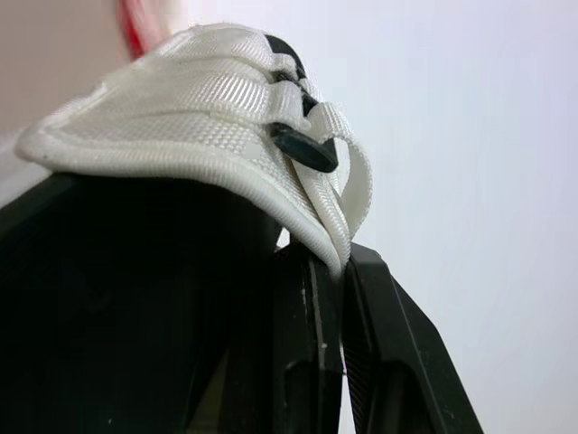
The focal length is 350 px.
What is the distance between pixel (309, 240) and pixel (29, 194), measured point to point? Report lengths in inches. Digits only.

1.9

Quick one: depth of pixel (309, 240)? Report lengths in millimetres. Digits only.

68

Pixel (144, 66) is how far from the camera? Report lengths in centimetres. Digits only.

9.8

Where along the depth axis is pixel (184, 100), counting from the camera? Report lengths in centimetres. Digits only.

6.8

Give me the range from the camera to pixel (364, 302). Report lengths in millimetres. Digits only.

65

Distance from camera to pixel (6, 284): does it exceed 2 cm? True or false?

True.

